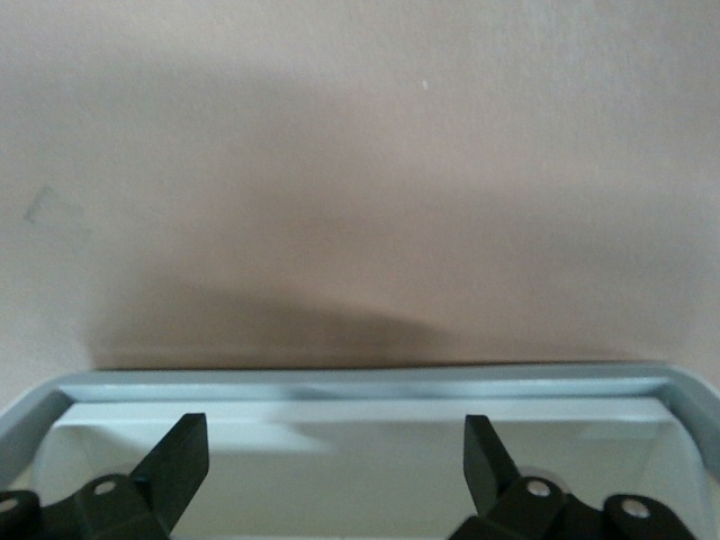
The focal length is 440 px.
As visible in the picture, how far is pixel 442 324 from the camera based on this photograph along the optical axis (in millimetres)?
184

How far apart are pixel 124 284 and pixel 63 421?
0.060 meters

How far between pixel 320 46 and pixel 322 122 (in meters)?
0.023

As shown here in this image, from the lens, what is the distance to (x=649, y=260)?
6.56 inches

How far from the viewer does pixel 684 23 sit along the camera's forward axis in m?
0.132

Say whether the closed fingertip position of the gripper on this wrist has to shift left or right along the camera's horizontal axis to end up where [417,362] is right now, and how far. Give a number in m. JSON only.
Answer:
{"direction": "right", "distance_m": 0.034}

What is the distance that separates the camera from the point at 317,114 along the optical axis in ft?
0.492

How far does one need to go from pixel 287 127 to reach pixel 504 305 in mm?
109

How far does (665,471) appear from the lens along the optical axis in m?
0.170

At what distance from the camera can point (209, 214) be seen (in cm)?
16.9

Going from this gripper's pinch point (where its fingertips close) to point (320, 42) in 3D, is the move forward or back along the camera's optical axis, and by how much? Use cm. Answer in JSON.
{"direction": "back", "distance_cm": 2.4}

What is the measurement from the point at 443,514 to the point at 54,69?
240 millimetres

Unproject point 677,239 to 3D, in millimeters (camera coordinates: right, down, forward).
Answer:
(118, -13, 162)

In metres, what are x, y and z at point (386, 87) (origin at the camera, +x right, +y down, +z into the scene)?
(0.008, -0.063, 0.145)

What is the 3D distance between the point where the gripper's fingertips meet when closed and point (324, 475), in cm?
3.9

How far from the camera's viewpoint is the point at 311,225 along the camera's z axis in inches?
6.63

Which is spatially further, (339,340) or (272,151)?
(339,340)

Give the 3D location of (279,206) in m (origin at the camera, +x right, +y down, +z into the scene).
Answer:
(-0.032, -0.026, 0.166)

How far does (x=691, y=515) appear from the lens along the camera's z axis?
0.157m

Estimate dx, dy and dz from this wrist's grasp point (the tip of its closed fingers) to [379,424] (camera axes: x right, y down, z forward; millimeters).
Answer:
(17, -2, 10)

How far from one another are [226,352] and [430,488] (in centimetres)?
11.0

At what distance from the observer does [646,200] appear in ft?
0.512

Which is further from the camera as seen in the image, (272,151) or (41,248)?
(41,248)

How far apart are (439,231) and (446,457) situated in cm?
9.6
